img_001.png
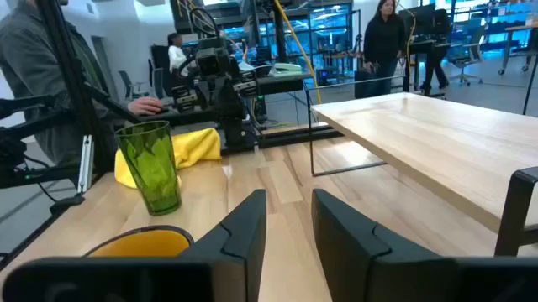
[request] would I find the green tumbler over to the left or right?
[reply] Left
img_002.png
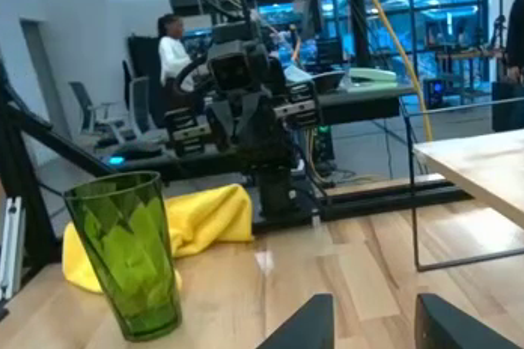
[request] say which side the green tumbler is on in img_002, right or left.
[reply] Left
